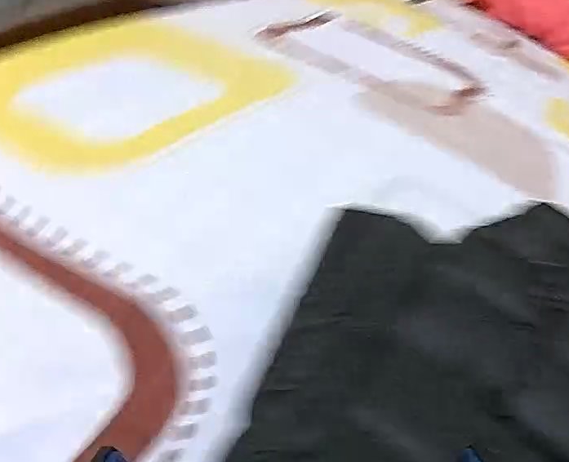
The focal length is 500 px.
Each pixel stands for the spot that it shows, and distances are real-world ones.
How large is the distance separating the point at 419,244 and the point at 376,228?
0.065 feet

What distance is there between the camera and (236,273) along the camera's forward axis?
24.1cm

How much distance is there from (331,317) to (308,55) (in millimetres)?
390

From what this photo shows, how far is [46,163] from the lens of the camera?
0.901ft

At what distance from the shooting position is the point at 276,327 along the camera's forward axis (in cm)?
22.0

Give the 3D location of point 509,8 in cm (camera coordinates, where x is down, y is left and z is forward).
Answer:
(-58.1, -54.8, 109.3)

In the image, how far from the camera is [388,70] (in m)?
0.522

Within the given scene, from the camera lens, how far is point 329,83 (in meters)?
0.449

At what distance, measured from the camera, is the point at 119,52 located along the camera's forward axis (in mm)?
411

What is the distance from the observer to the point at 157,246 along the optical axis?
243 mm

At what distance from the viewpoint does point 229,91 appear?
0.387m

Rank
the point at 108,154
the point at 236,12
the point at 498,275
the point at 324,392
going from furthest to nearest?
the point at 236,12, the point at 108,154, the point at 498,275, the point at 324,392

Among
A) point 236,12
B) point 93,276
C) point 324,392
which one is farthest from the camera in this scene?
point 236,12

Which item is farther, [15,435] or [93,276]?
[93,276]

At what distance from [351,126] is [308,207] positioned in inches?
4.90

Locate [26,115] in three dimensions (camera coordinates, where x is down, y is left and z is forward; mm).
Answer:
(-86, 176, 312)

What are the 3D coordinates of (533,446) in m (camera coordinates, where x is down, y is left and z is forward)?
(0.066, -0.080, 0.136)

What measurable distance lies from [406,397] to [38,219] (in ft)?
0.651

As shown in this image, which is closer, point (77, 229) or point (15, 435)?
point (15, 435)

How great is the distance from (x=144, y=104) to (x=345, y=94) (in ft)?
0.594

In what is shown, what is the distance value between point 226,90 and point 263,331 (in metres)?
0.236

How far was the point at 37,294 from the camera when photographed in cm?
20.6

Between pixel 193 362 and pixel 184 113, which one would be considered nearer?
pixel 193 362
